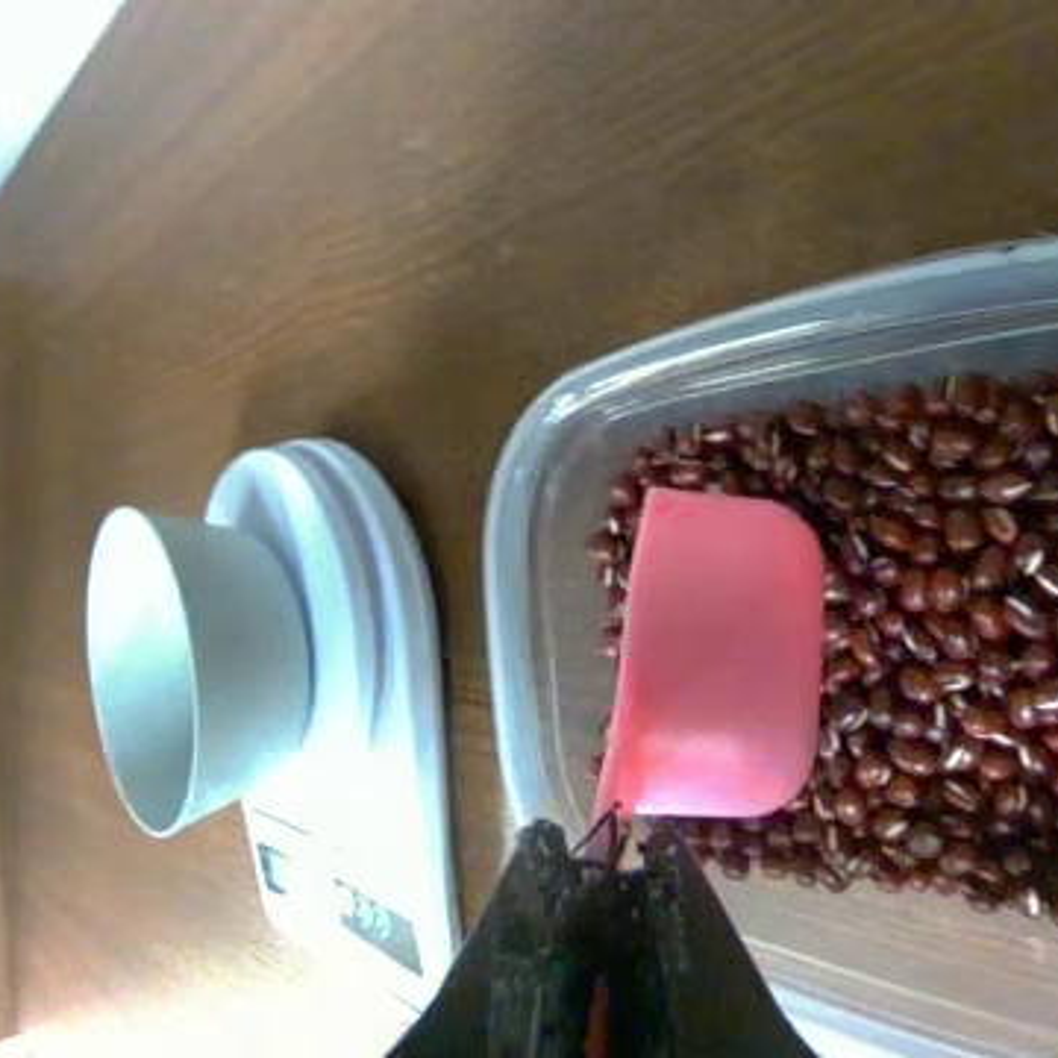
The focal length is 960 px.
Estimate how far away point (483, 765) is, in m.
0.341
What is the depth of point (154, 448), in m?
0.574
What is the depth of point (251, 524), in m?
0.376
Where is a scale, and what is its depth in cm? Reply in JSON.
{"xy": [348, 809], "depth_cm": 36.5}
